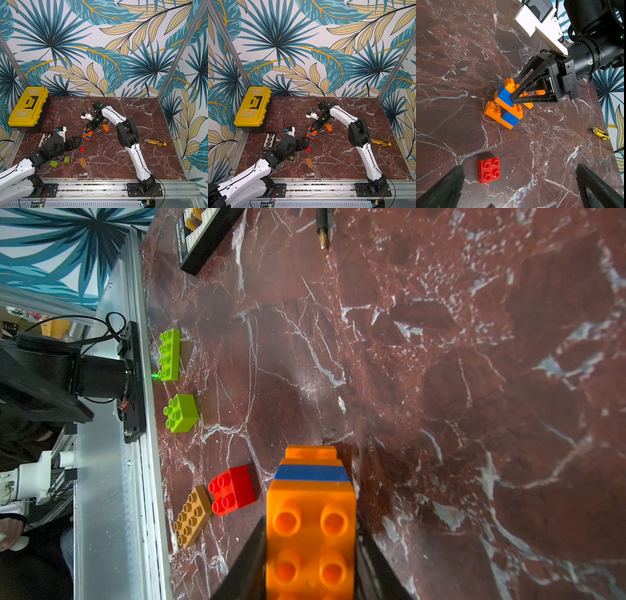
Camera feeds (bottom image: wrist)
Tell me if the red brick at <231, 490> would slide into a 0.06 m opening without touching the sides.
yep
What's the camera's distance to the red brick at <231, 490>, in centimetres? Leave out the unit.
18.6
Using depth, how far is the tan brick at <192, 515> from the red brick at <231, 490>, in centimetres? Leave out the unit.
9.5
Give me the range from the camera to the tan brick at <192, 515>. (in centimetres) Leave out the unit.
24.0
